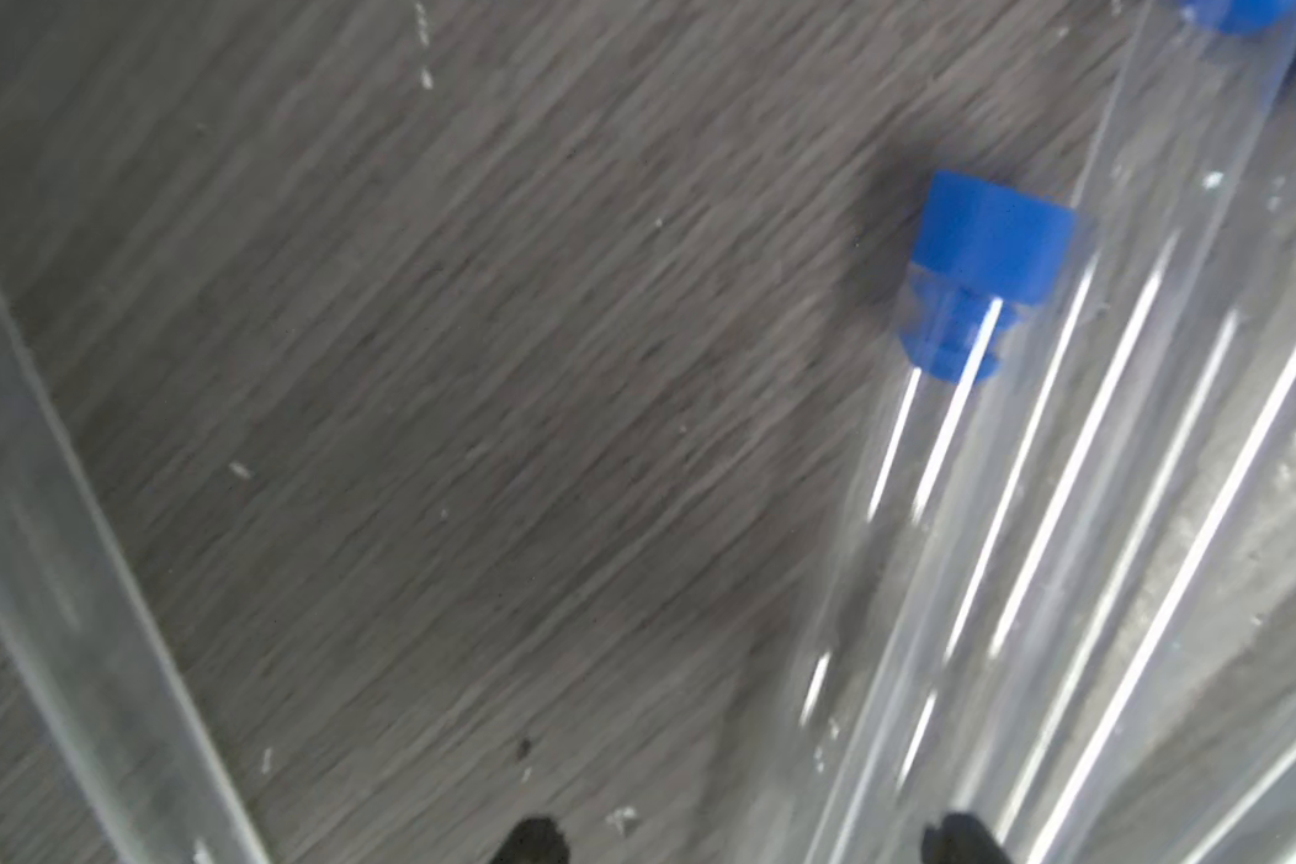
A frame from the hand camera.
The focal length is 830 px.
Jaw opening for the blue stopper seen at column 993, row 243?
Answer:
0.6 inches
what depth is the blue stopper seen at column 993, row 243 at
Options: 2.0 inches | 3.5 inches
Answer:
3.5 inches
